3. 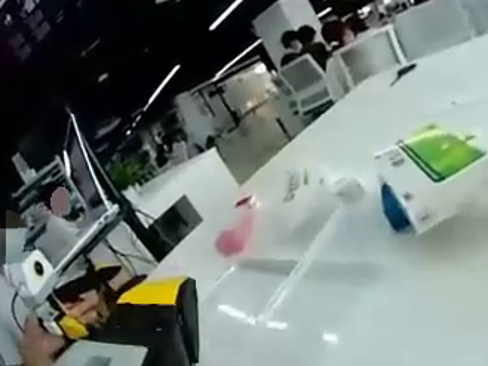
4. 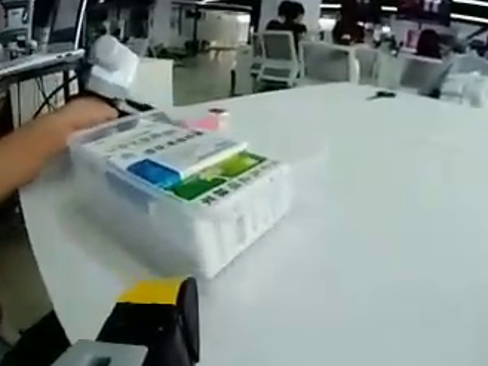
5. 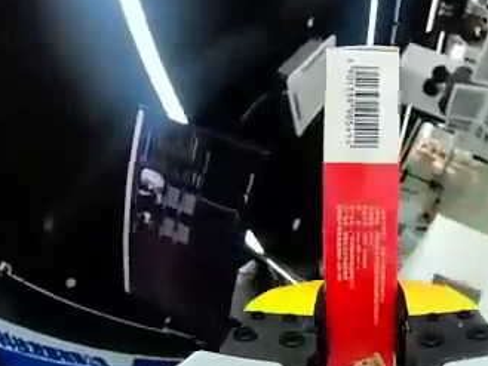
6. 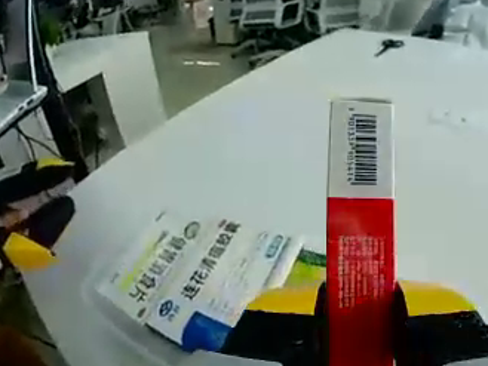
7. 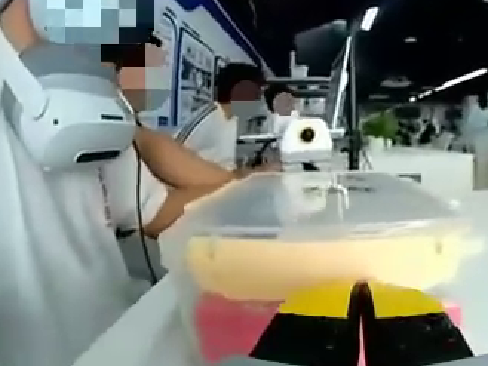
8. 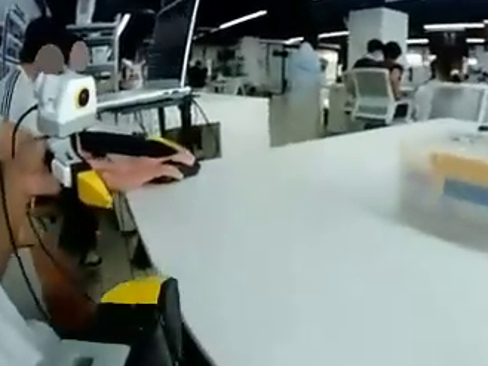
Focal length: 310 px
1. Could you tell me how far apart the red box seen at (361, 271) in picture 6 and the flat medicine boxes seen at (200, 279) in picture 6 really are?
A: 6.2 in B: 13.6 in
A
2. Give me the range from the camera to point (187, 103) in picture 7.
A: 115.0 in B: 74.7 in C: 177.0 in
A
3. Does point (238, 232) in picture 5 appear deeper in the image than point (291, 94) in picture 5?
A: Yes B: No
B
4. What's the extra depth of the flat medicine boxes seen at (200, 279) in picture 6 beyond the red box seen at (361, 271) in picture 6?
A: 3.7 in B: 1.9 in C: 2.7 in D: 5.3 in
D
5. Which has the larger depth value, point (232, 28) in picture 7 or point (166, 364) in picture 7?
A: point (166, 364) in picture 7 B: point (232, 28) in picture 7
B
